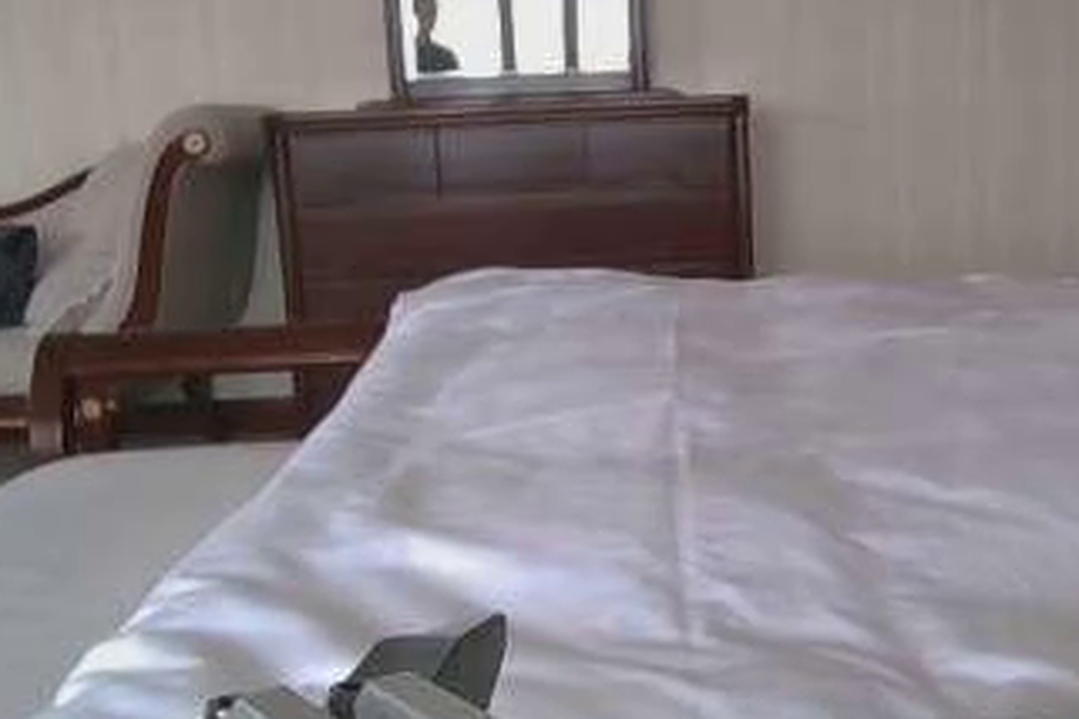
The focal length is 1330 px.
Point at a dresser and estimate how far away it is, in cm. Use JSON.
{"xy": [401, 199], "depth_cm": 320.6}
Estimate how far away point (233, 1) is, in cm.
355.8
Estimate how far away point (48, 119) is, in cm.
356.6
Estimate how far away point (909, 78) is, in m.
3.756
